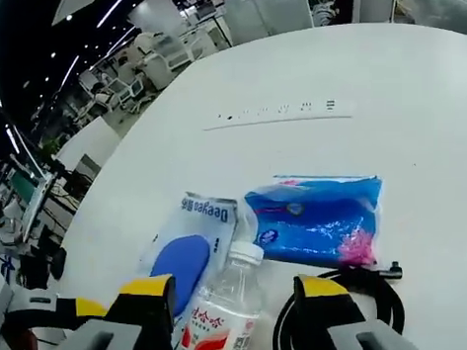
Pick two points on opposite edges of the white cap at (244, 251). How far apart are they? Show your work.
Actual size ≈ 3.2 cm
Opposite edges: (230, 246), (262, 257)
Size in the image = sqrt((262 - 230)^2 + (257 - 246)^2) = 34 px
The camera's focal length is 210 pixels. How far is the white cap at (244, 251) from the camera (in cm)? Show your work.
Distance = focal length * actual size / size in the image = 210 * 3.2 / 34 = 19.8 cm
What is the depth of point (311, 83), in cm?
37.9
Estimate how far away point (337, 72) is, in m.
0.367
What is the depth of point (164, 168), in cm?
42.9
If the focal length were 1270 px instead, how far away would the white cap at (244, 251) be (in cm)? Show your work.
Distance = focal length * actual size / size in the image = 1270 * 3.2 / 34 = 119.5 cm
